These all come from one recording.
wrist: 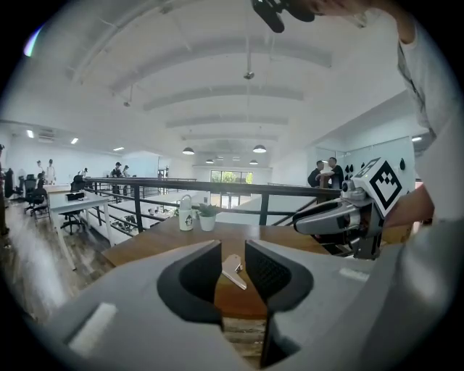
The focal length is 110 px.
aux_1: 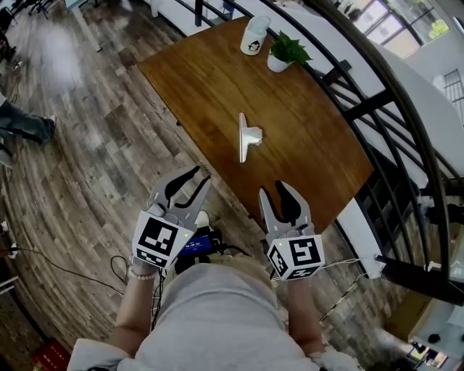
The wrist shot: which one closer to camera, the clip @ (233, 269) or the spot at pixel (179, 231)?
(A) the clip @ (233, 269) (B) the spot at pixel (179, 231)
A
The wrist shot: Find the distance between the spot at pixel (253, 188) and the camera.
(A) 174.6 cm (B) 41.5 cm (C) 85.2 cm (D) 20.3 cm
C
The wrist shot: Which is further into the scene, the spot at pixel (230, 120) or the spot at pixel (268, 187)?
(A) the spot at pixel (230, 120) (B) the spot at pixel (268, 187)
A
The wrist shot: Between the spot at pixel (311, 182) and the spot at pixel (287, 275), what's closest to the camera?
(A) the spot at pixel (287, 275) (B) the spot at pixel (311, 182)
A
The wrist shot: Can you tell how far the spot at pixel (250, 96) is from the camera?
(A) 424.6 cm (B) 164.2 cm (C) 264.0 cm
C
